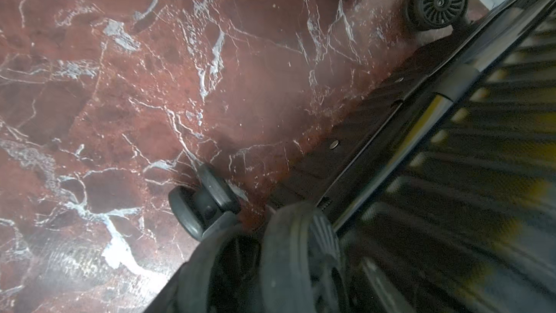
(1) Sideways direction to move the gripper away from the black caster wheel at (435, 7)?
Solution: left
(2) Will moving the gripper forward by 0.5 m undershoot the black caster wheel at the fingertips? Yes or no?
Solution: No.
